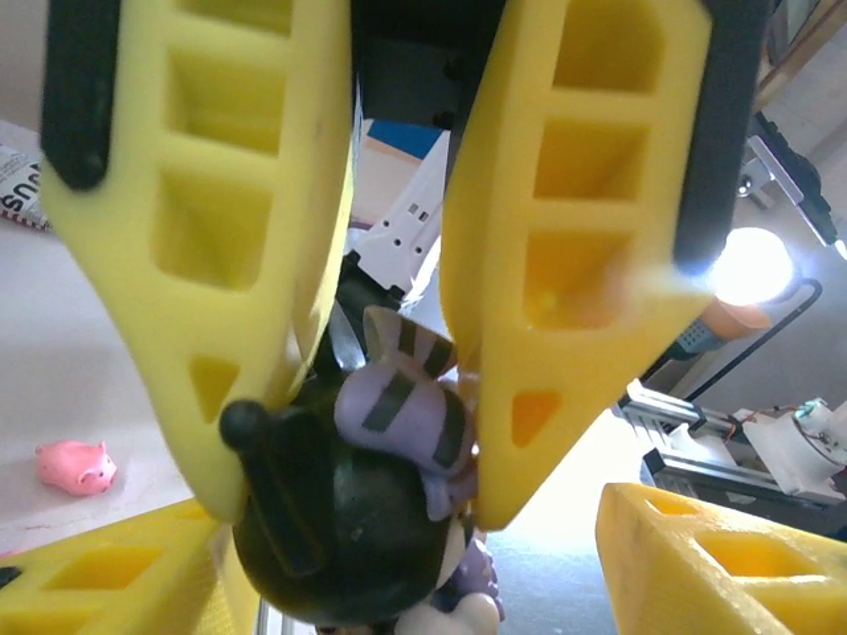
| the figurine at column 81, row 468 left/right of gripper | left |
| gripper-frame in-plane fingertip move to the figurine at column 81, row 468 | left by 231 mm; down by 168 mm |
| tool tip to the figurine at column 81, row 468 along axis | 194 mm |
